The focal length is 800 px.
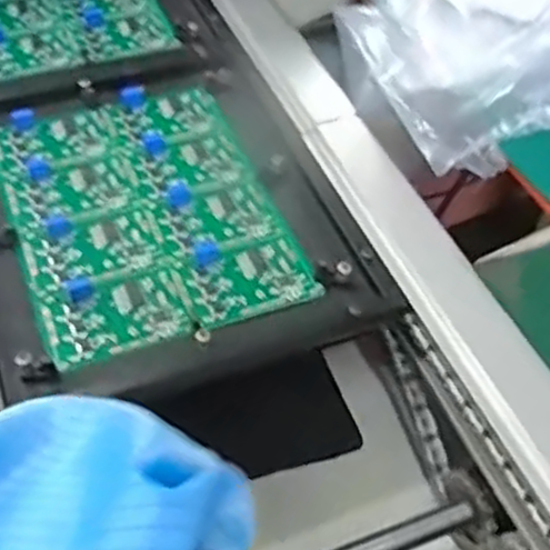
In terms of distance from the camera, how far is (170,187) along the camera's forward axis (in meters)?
0.514

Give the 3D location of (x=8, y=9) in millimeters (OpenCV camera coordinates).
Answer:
(-216, -216, 645)

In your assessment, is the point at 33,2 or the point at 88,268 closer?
the point at 88,268

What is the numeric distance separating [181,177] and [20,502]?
1.081ft

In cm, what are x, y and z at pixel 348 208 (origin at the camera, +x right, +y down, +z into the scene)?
(4.6, -4.2, 50.1)

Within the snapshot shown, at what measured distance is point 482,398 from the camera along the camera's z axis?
424mm

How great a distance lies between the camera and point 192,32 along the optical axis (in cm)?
62.1

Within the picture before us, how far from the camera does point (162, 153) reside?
0.533 metres

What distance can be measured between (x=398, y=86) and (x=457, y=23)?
70mm

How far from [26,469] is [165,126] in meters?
0.365

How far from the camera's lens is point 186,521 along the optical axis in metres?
0.197

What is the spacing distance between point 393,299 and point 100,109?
255 mm

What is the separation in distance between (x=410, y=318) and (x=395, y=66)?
196mm

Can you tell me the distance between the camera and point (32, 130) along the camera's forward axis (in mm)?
539

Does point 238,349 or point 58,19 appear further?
point 58,19

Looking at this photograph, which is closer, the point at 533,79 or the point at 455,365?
the point at 455,365

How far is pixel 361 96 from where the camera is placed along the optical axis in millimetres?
599

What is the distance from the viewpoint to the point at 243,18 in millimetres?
637

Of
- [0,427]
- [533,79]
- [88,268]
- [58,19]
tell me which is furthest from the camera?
[58,19]

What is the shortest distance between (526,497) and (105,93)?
0.385 m

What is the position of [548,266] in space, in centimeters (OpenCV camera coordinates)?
(15.4, -0.5, 44.9)

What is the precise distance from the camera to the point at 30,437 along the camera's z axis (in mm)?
231

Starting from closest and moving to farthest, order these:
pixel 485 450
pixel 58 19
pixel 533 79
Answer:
pixel 485 450 < pixel 533 79 < pixel 58 19
